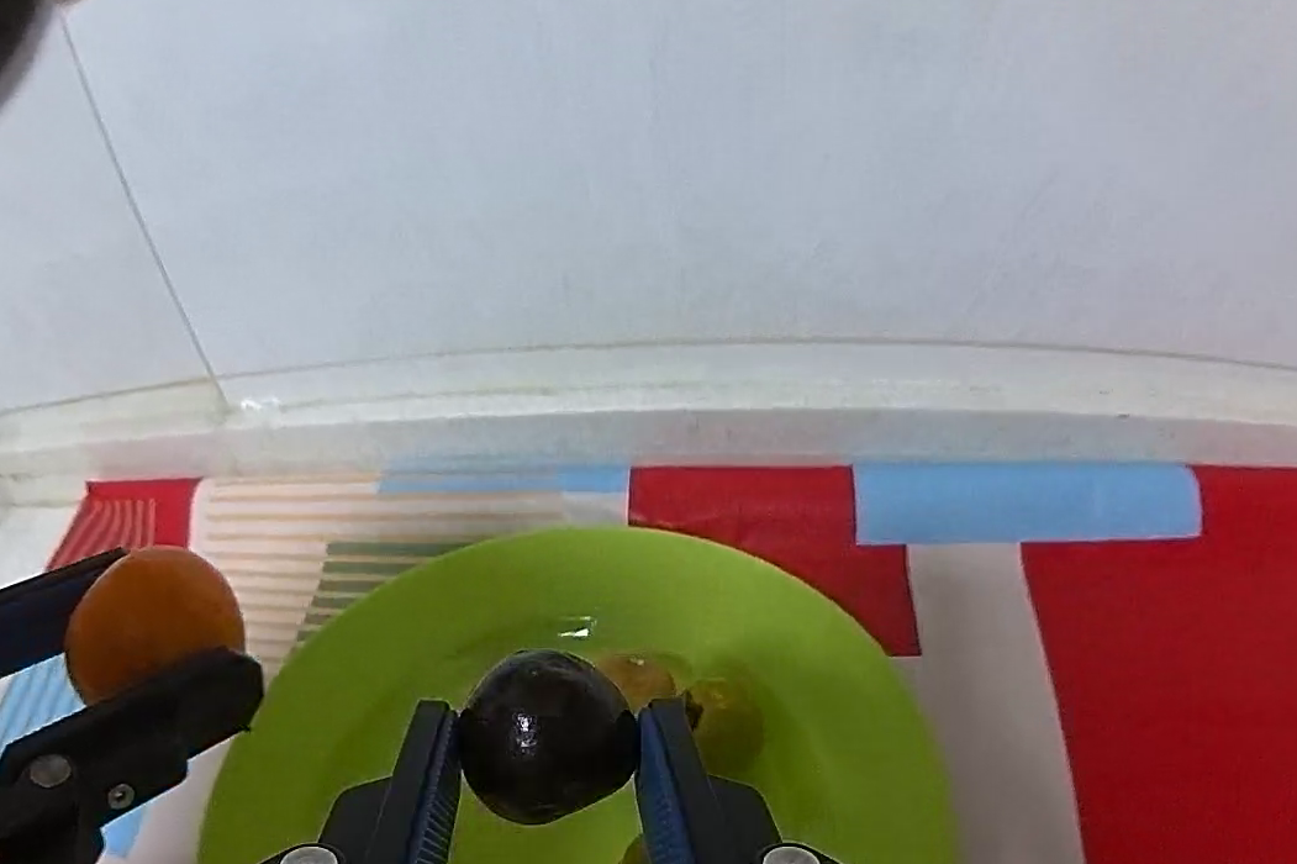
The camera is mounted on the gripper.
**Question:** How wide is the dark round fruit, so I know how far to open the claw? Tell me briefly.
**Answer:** It's about 2.8 cm across.

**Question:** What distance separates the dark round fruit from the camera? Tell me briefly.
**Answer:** That's 11.2 cm.

